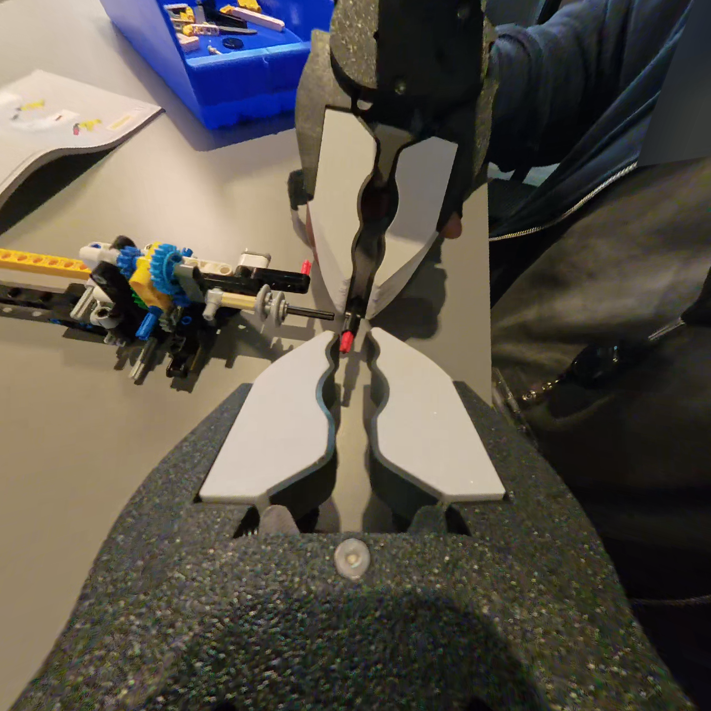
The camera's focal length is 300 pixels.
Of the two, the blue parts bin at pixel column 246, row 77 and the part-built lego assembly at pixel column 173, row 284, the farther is the blue parts bin.
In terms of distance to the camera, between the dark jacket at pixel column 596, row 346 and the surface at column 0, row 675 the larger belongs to the dark jacket at pixel column 596, row 346.
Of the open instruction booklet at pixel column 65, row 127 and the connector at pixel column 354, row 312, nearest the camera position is the connector.
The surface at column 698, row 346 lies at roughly 14cm from the camera.
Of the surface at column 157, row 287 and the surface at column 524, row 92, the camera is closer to the surface at column 157, row 287.
